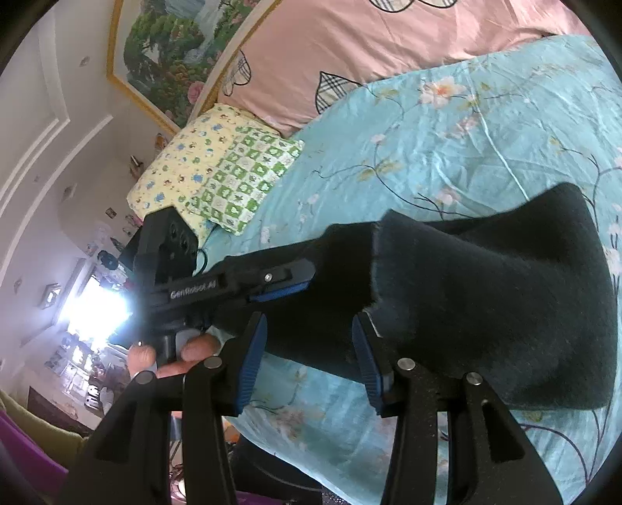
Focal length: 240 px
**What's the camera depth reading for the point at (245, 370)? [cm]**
Around 7.9 centimetres.

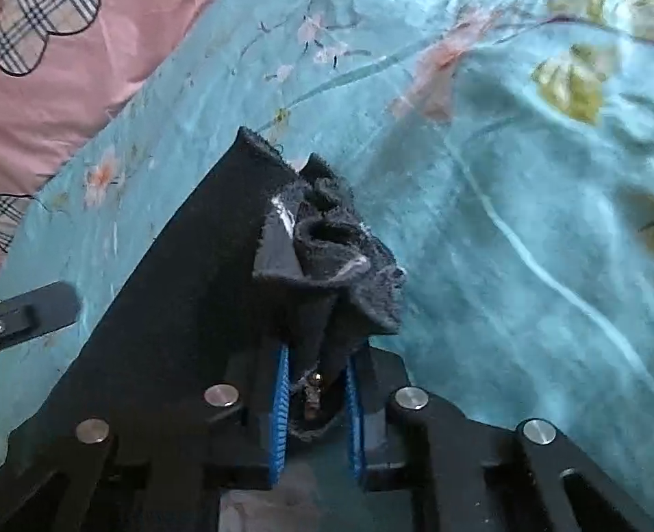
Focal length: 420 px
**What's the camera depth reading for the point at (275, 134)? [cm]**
Around 22.7 centimetres.

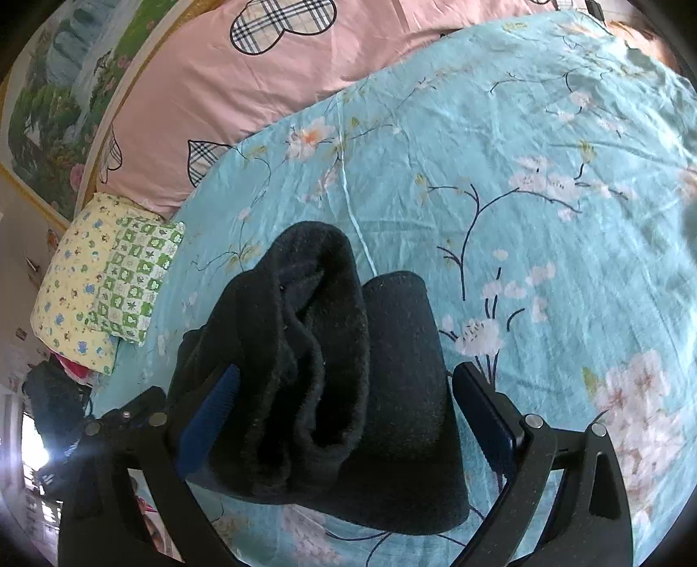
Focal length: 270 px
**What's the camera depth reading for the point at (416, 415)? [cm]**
Around 9.0 centimetres.

